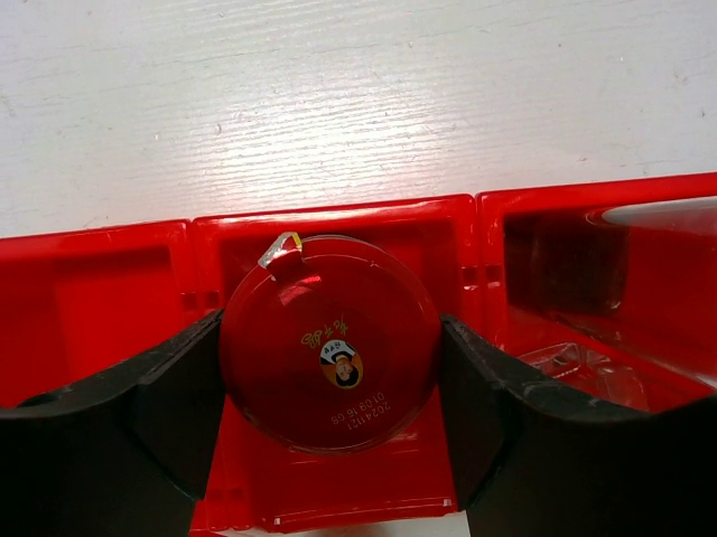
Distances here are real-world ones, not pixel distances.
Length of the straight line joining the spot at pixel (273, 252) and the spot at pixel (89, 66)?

I get 211 mm.

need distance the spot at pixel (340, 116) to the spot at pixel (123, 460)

roughly 220 mm

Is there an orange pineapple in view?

no

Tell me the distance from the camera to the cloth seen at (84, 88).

I can't find the cloth in this picture.

